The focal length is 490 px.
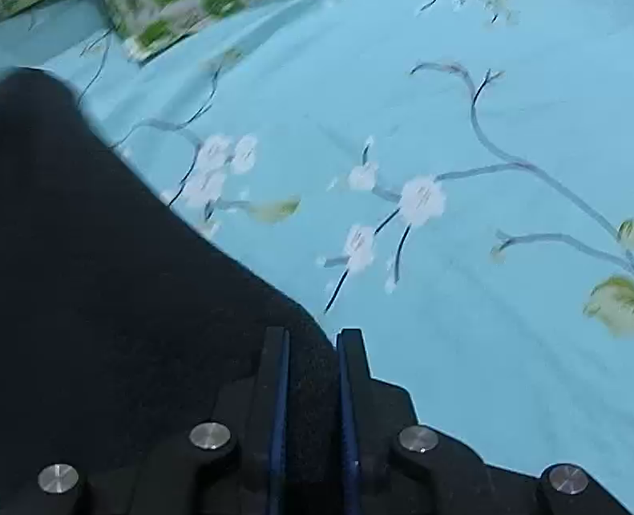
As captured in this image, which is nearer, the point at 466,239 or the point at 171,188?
the point at 466,239

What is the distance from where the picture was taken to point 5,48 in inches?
15.43

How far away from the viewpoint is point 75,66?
0.37m

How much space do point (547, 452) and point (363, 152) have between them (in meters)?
0.19

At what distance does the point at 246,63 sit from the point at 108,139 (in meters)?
0.12

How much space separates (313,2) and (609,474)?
15.51 inches

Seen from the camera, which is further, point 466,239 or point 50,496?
point 466,239

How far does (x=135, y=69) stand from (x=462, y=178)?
10.62 inches

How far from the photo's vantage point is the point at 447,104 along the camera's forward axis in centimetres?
28.9

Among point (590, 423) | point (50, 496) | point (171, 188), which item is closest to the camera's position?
point (50, 496)

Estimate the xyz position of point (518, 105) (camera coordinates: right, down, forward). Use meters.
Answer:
(0.127, -0.093, 0.279)

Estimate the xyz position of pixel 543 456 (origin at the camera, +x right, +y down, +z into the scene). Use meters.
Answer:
(0.092, 0.084, 0.177)

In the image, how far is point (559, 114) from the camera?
0.27 metres

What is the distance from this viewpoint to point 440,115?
0.938ft

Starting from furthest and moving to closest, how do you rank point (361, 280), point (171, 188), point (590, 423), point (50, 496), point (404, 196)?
point (171, 188) → point (404, 196) → point (361, 280) → point (590, 423) → point (50, 496)

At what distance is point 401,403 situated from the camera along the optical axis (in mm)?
92

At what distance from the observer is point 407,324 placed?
0.22m

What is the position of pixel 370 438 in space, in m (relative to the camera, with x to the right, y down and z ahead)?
(0.009, 0.031, 0.080)

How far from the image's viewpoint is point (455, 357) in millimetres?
208

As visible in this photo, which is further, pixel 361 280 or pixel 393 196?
pixel 393 196

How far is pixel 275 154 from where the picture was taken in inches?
11.35

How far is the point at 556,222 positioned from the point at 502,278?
0.152 ft

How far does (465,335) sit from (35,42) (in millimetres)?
465
